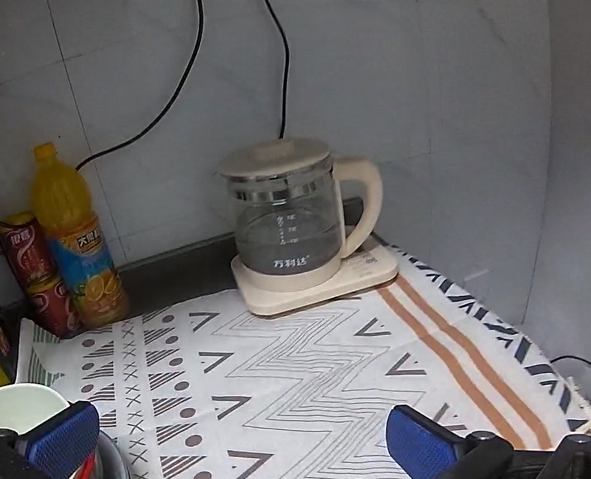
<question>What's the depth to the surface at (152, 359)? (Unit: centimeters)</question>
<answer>52.5</answer>
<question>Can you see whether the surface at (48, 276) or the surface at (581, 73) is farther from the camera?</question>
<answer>surface at (581, 73)</answer>
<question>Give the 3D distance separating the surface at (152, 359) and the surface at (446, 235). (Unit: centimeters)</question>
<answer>65.1</answer>
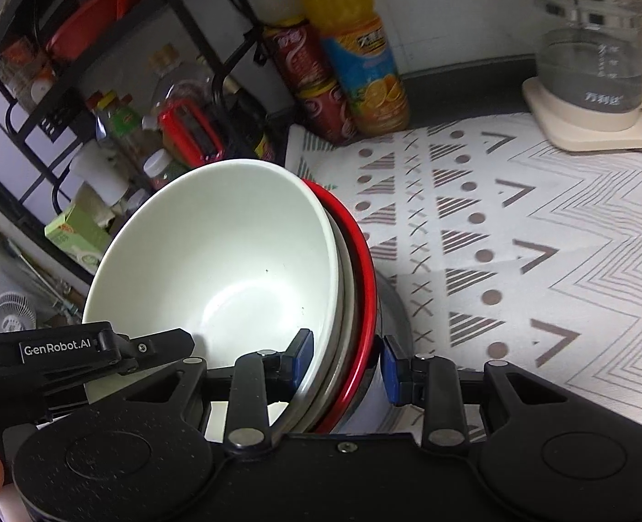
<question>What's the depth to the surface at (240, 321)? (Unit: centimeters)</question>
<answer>18.0</answer>
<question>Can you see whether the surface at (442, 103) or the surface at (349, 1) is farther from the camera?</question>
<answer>surface at (442, 103)</answer>
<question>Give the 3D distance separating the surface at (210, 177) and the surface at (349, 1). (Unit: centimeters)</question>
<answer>28.3</answer>
